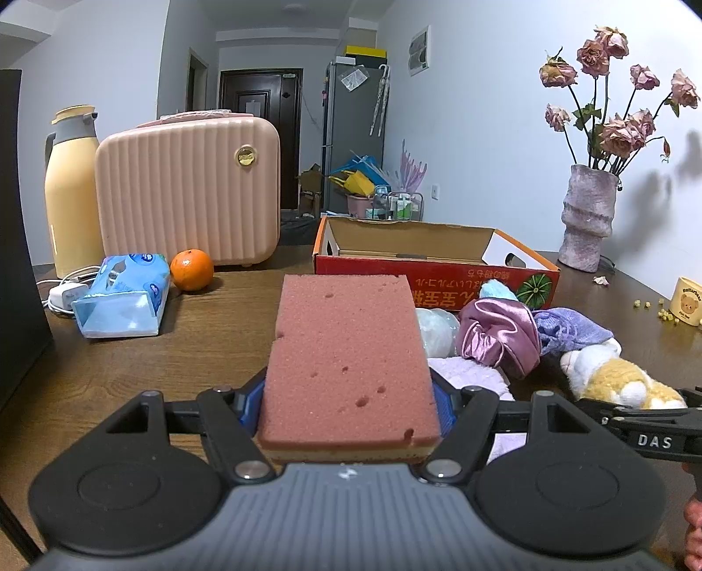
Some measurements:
Measured in 3D, the distance from the surface at 459,366 to the surface at 612,352 is 13.6 cm.
Seen from the camera, the surface at 507,98 lies at a depth of 108.5 cm.
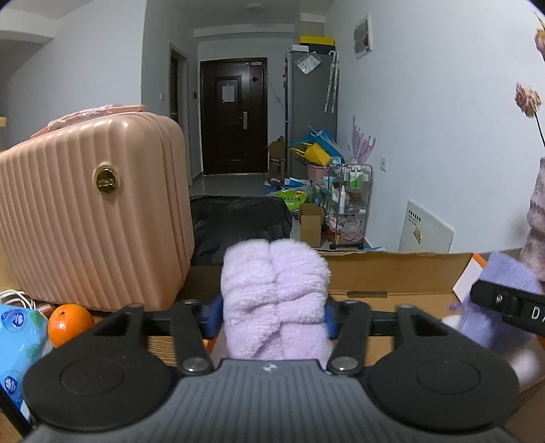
Measured in 3D, the distance from the surface at 342,338 to the surface at 219,312 is 5.9 cm.
Seen from the camera, the surface at 342,338 lies at a depth of 7.6 cm.
